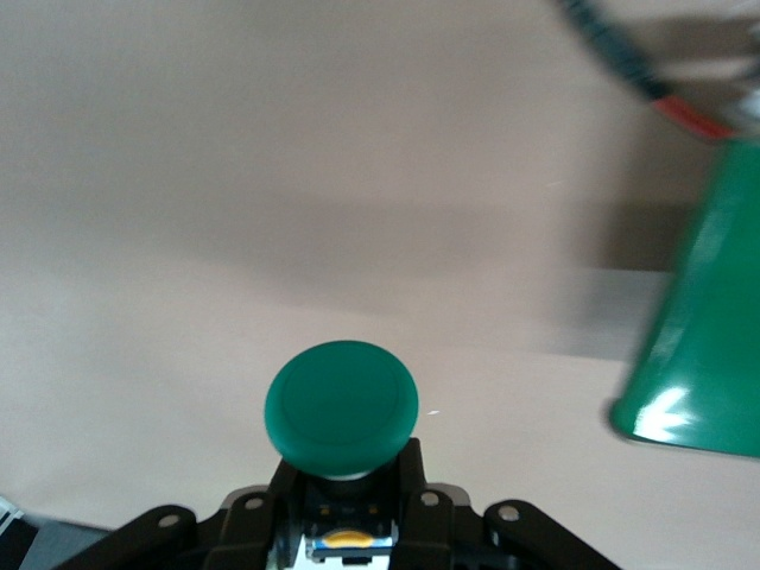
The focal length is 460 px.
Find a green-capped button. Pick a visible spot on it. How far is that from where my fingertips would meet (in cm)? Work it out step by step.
Where the fingertips would meet: pixel (354, 464), depth: about 16.4 cm
Green-capped button: pixel (341, 403), depth: about 12.2 cm
Forward = object depth - fingertip depth = 12.2 - 16.4 = -4.2 cm
Right of the fingertips: about -0.1 cm
Down from the fingertips: about -3.2 cm
Total distance = sqrt(forward^2 + right^2 + down^2) = sqrt((-4.2)^2 + (-0.1)^2 + (-3.2)^2) = 5.3 cm
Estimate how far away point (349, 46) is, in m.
0.195
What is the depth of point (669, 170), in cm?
20.3
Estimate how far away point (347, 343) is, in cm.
13.9
